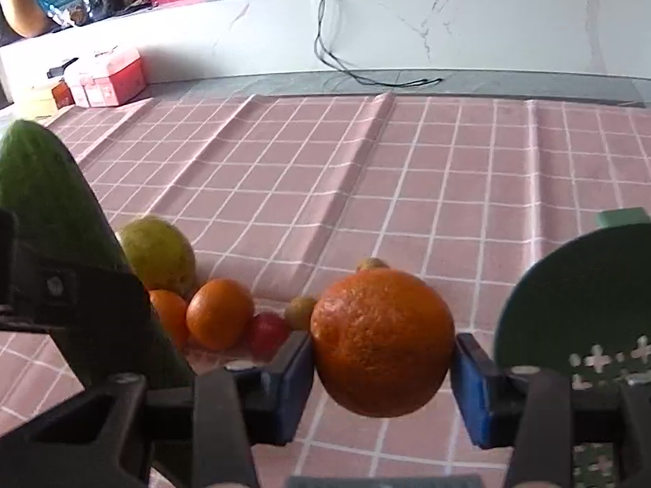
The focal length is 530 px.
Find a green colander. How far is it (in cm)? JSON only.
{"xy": [640, 293], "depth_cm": 27.7}
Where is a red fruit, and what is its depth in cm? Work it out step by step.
Location: (268, 331)
Edges: (250, 352), (279, 316)
Apparent size = sqrt((279 - 250)^2 + (352 - 316)^2) = 46 px
Real size: about 2.9 cm
Depth = focal length * real size / apparent size = 530 * 2.9 / 46 = 33.4 cm
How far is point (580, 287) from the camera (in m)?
0.27
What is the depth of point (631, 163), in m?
0.46
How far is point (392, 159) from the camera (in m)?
0.50
